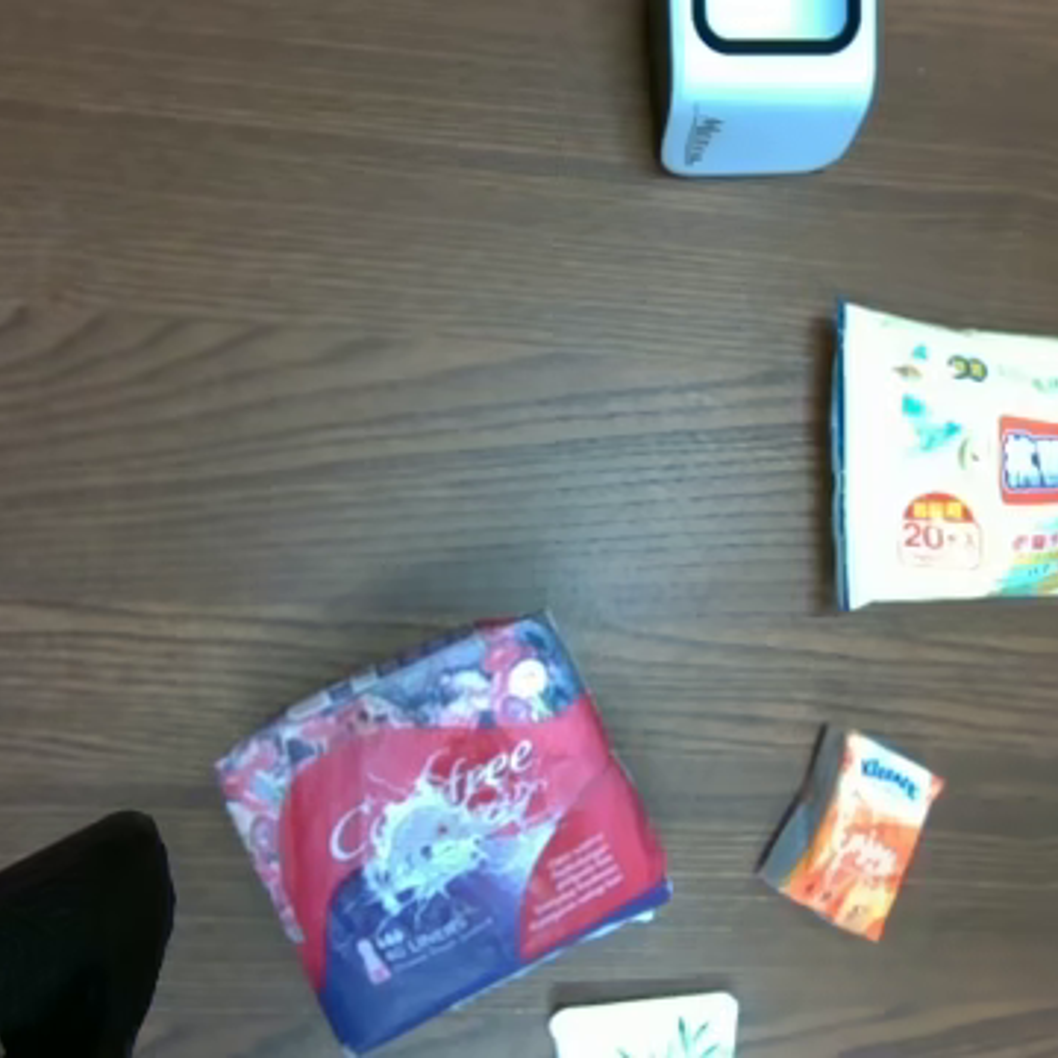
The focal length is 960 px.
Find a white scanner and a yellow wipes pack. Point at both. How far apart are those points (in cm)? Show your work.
White scanner: at (762, 60), depth ≈ 39.4 cm
Yellow wipes pack: at (1044, 456), depth ≈ 42.8 cm
Gap across the image ≈ 20.8 cm
Depth gap = 42.8 - 39.4 = 3.4 cm
Total distance = sqrt(gap across the image^2 + depth gap^2) = sqrt(20.8^2 + 3.4^2) = 21.1 cm
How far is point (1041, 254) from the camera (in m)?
0.48
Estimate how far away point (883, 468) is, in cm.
42.9
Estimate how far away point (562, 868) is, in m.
0.35
